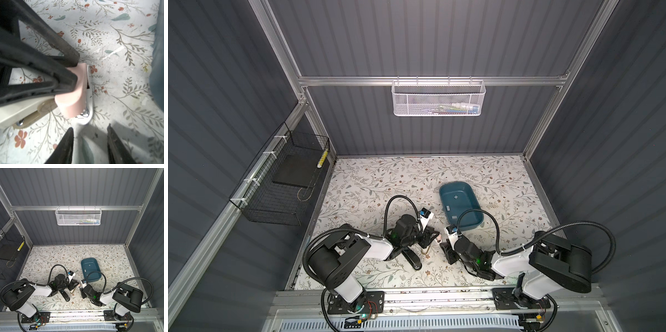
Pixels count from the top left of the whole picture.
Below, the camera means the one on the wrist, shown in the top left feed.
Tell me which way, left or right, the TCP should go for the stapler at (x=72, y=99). left
